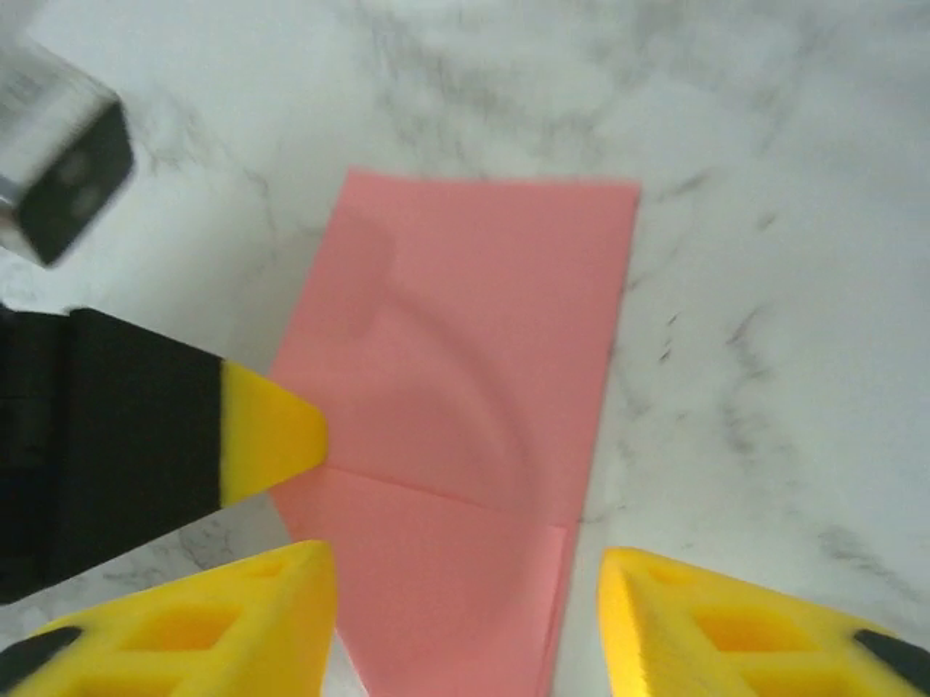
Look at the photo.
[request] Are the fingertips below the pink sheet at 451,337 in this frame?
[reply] Yes.
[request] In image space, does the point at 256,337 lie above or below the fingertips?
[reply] Above.
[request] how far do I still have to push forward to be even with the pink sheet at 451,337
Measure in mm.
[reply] Roughly 94 mm.
